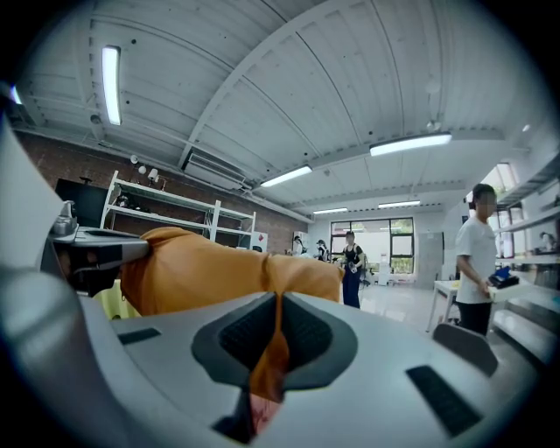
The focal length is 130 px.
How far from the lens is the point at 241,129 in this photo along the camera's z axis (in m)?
1.74

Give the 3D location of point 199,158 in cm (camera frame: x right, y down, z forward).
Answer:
(-155.1, -127.0, 212.1)

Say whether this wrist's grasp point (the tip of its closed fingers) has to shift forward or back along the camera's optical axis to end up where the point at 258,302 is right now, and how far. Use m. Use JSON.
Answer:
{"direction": "back", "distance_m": 0.018}

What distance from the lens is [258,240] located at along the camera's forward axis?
3.36 m

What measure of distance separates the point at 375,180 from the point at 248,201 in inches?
137.27

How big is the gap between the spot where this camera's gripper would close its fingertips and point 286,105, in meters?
1.99

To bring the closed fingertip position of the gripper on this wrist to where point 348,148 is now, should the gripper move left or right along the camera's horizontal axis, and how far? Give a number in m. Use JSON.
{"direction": "right", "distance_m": 1.164}

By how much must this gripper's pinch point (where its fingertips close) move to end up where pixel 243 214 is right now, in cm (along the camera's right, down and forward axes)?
(-88.3, -31.3, 299.1)

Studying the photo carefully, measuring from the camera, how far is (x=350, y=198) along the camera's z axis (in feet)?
11.90

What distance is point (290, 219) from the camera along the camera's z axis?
523.7 centimetres

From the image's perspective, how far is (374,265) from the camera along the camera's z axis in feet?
13.14

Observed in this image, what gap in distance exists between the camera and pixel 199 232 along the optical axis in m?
2.78

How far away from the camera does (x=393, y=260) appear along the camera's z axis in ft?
12.25

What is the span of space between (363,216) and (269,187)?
3.45 m

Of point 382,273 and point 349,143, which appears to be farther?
point 382,273

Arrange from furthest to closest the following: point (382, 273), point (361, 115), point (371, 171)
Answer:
point (382, 273) > point (371, 171) > point (361, 115)

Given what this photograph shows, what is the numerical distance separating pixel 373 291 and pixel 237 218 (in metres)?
4.41

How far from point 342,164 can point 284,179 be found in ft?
4.05

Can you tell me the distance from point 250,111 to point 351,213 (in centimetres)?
451.6

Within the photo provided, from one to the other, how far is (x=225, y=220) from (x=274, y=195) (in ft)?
6.03

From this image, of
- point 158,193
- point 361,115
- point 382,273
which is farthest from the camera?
point 382,273

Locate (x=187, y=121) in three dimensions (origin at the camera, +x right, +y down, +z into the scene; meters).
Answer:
(-1.409, -1.584, 1.440)

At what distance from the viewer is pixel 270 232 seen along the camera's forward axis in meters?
4.46

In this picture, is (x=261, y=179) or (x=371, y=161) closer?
(x=371, y=161)

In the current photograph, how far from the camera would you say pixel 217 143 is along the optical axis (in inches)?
80.06

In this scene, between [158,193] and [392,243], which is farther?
[392,243]

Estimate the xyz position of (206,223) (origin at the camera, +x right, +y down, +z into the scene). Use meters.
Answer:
(-1.695, -0.048, 2.807)
